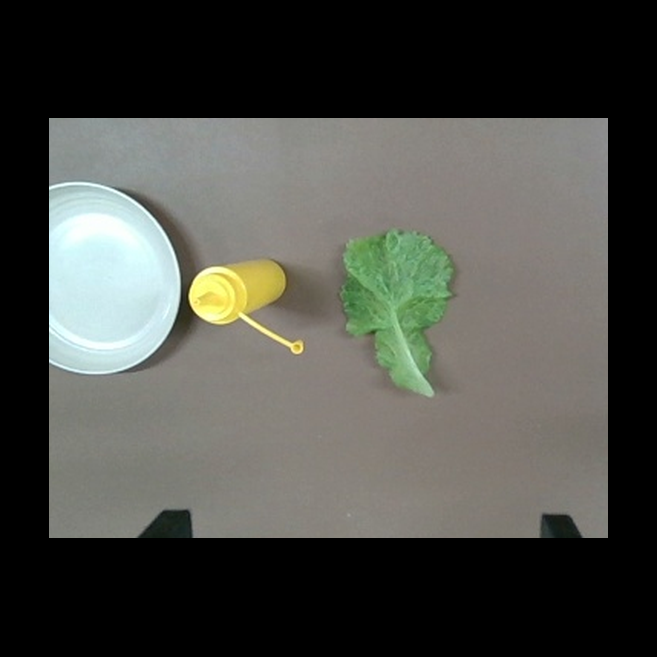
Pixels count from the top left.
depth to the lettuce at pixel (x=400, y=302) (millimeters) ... 592
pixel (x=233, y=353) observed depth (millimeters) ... 661
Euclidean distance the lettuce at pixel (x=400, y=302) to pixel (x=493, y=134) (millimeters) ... 192
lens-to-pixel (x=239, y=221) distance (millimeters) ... 632
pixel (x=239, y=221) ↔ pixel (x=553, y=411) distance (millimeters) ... 387
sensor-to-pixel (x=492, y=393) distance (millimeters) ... 618
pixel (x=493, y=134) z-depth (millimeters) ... 568
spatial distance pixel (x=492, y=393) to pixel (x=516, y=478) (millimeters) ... 101
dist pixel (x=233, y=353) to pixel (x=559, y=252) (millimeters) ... 361
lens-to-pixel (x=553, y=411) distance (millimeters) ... 609
